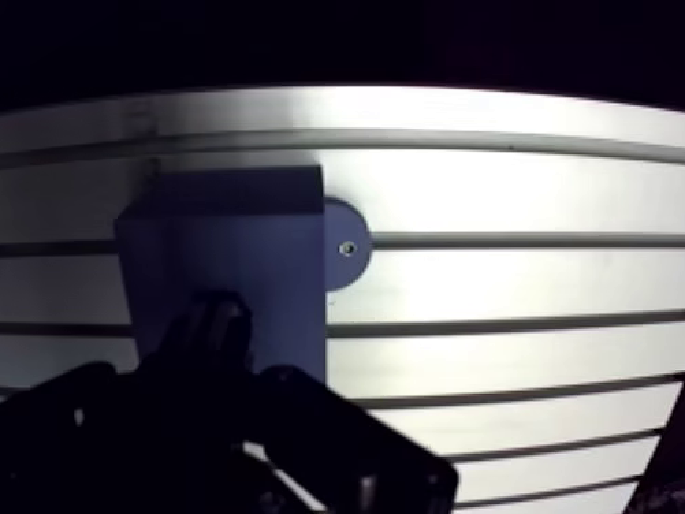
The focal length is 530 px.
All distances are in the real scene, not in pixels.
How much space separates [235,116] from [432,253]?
11.4 centimetres

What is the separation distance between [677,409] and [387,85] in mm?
1973

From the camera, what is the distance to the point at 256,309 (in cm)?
18.5

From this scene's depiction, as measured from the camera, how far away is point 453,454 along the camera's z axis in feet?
1.041

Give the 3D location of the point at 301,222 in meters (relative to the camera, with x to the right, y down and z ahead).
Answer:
(-0.014, -0.012, 0.174)

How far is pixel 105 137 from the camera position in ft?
0.737

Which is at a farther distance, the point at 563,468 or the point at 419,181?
the point at 563,468

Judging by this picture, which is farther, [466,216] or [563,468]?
[563,468]

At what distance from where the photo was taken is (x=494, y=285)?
0.265 m

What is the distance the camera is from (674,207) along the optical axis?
0.823ft

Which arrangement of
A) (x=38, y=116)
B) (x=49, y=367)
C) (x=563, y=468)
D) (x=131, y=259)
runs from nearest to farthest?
(x=131, y=259)
(x=38, y=116)
(x=49, y=367)
(x=563, y=468)

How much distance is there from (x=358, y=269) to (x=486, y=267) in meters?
0.067

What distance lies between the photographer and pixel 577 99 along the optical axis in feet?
0.749

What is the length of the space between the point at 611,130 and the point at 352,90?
0.133 m

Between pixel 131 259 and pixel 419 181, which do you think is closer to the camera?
pixel 131 259

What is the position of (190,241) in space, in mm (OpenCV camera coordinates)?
(-52, -6, 174)

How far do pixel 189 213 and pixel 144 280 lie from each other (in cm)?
3.0

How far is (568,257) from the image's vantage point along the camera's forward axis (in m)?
0.261

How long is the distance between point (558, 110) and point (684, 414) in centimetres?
196.8

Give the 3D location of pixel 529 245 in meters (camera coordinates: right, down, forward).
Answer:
(0.098, -0.006, 0.262)

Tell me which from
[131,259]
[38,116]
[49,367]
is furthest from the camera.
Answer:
[49,367]

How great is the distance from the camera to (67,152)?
23.3 centimetres

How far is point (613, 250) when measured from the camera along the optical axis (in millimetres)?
261
